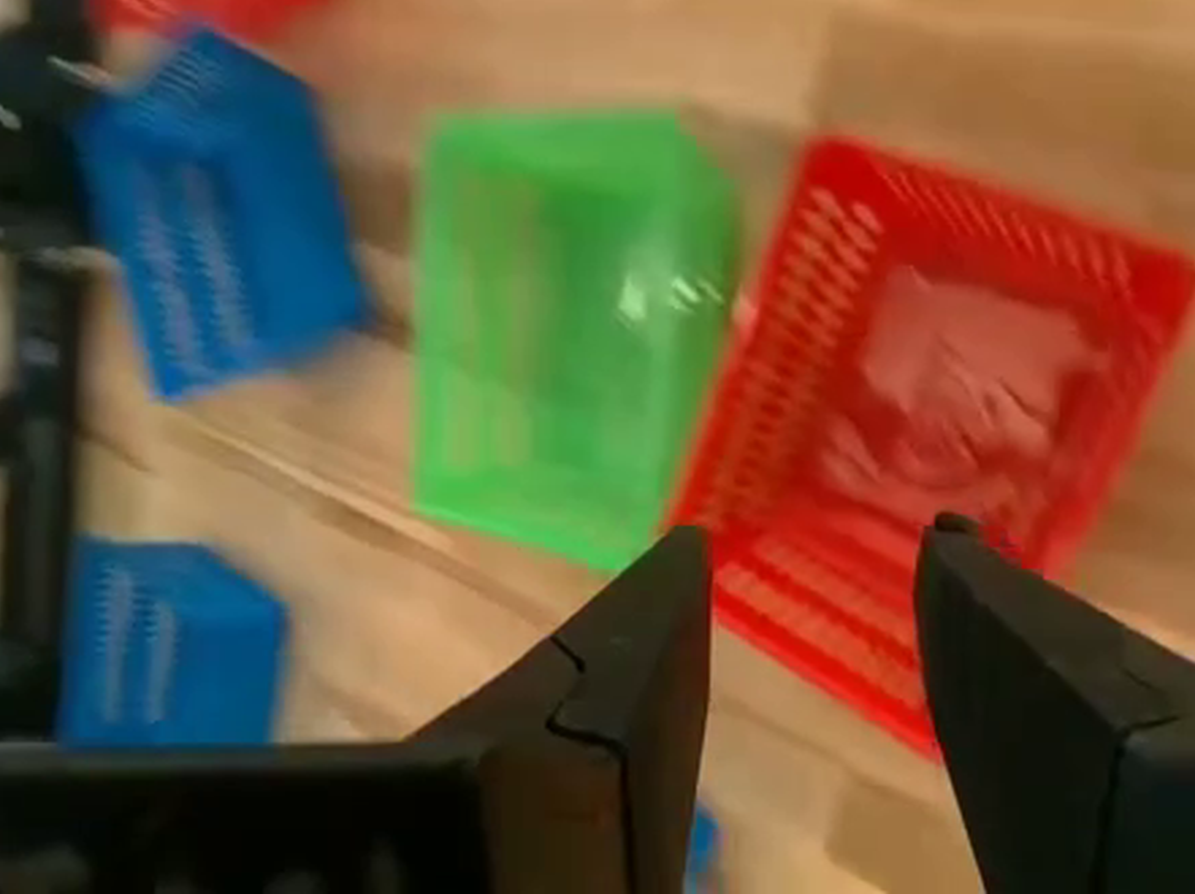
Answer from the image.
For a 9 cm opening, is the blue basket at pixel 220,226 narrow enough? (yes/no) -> No.
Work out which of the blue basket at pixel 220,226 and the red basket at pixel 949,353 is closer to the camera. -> It looks like the red basket is nearer.
